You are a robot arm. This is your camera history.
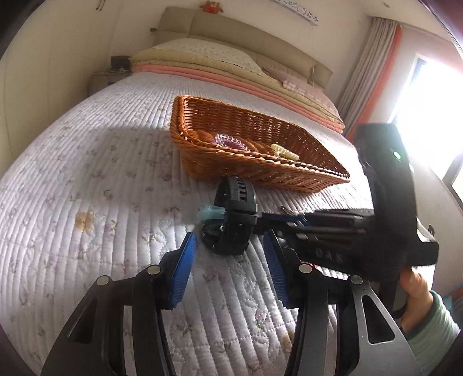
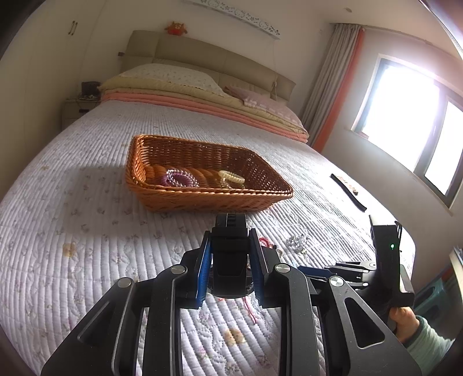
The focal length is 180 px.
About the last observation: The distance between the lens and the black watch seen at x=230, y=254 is 10.4 centimeters.
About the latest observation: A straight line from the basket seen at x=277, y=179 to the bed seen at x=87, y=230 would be 34.3 centimeters long.
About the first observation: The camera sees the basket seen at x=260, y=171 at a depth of 19.7 centimeters.
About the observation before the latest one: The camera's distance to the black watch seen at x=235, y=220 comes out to 12.9 centimeters.
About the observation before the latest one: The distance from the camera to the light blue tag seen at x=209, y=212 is 16.3 centimeters.
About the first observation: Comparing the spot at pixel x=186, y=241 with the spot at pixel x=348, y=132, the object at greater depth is the spot at pixel x=348, y=132.
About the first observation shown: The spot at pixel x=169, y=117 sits 32.9 centimeters from the camera.
